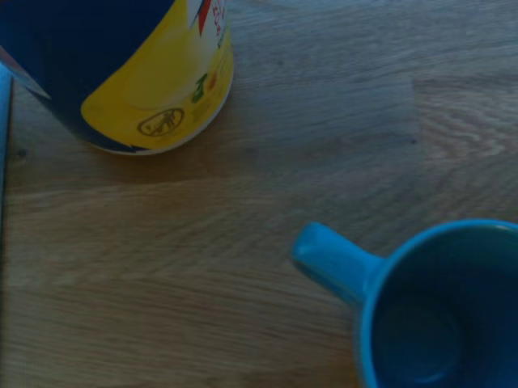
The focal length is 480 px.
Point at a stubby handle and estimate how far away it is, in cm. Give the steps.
Location: (333, 259)
Endpoints: (296, 241), (367, 282)
Size in pixels = √((367 − 296)² + (282 − 241)²) = 82 px
Real size ≈ 2.9 cm
Depth = focal length × real size / size in pixels = 480 × 2.9 / 82 = 17.0 cm
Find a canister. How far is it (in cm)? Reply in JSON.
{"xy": [121, 73], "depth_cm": 19.0}
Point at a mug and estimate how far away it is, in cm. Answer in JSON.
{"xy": [437, 307], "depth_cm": 23.9}
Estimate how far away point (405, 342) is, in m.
0.242
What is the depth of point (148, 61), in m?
0.191
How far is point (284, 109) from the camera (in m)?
0.281
